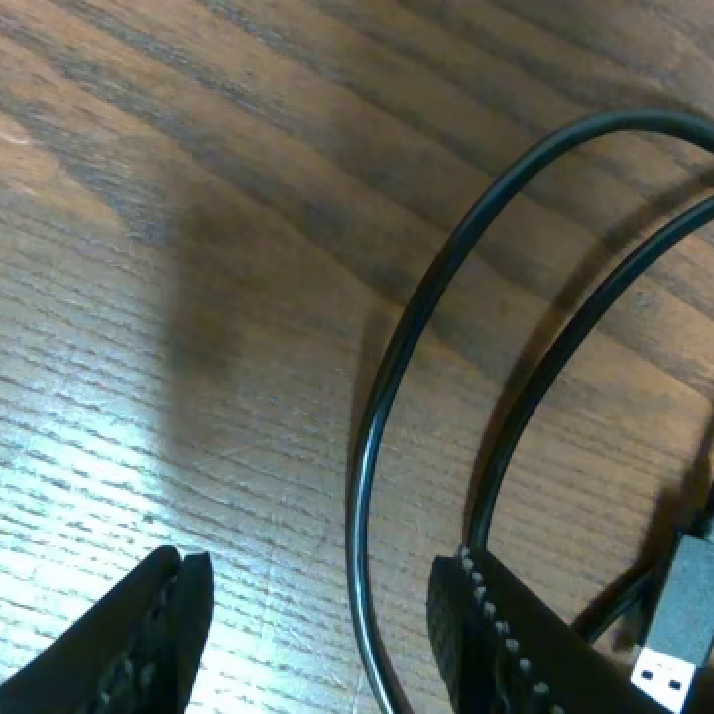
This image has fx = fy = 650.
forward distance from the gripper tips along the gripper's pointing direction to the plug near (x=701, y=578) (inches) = 1.3
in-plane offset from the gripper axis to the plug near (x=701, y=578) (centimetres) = right: 8.3, down: 3.2
